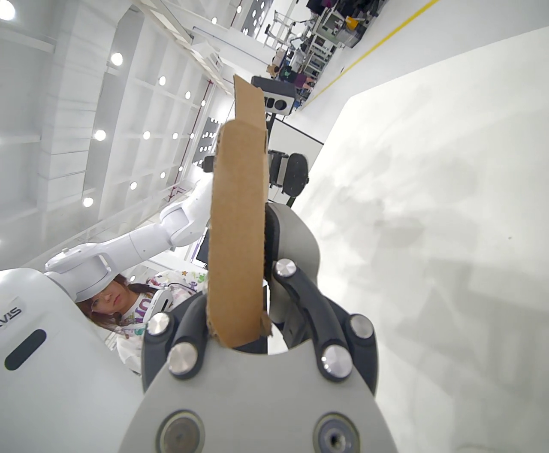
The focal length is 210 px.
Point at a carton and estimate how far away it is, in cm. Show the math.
Location: (237, 215)
Opposite edges: (210, 211), (265, 212)
Apparent span = sqrt((265 - 210)^2 + (212 - 211)^2) = 55 px
Real span ≈ 2.1 cm
Distance from the camera = focal length * real span / apparent span = 210 * 2.1 / 55 = 8.0 cm
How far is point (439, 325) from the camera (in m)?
0.155
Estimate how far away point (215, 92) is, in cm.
564.7
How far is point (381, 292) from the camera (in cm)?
22.5
